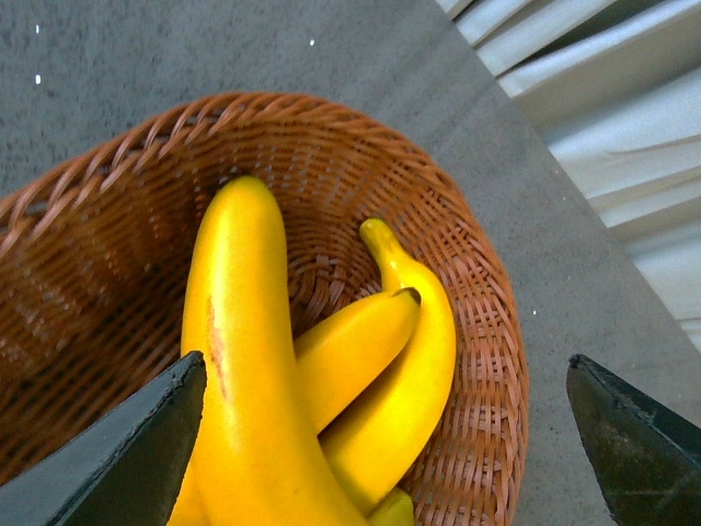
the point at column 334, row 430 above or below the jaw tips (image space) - Below.
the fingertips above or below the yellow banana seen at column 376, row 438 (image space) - Above.
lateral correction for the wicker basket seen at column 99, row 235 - Left.
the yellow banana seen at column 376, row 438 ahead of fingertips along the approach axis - 54 mm.
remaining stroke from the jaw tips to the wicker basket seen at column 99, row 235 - 63 mm.
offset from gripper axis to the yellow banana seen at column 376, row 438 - 3 mm to the right, then 93 mm down.
